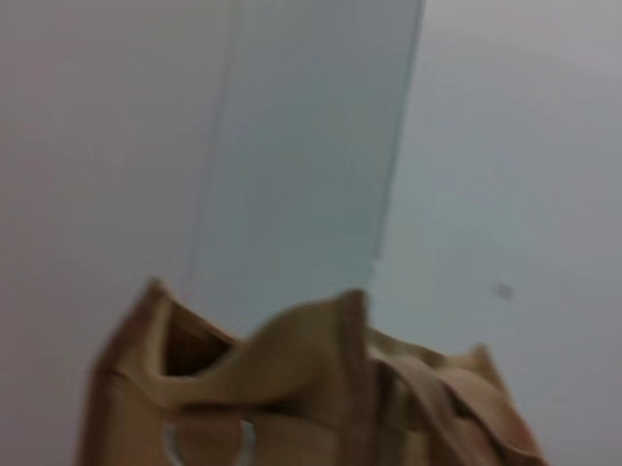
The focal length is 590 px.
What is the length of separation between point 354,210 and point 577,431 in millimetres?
480

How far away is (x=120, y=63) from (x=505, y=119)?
64.5 cm

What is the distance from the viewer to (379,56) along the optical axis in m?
0.883

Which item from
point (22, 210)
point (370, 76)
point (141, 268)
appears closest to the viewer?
point (22, 210)

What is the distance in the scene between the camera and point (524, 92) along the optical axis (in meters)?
0.936

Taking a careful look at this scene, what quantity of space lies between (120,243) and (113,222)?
0.067 ft

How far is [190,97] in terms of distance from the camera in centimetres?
57.7

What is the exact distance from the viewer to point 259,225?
0.701 metres

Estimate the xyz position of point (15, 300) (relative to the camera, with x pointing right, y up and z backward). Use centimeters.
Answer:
(-21.9, -4.9, -45.2)

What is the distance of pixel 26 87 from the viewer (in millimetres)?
430

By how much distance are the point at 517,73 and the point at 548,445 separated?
579 millimetres

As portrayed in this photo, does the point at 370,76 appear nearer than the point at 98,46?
No

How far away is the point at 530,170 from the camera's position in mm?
932

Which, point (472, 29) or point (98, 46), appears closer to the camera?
point (98, 46)

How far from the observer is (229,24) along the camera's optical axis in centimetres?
61.1

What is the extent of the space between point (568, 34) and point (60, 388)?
869 mm

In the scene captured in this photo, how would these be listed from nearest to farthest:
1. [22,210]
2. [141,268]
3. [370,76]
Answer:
[22,210] < [141,268] < [370,76]

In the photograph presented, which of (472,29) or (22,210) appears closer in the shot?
(22,210)

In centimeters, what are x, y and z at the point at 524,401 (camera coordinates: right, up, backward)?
(33.9, -25.7, -92.3)

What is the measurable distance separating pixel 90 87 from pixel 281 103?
27.0 cm

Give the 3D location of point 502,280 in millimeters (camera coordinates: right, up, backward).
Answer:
(311, -70, -933)

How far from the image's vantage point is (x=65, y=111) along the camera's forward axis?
0.460m

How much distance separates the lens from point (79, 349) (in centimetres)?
50.8
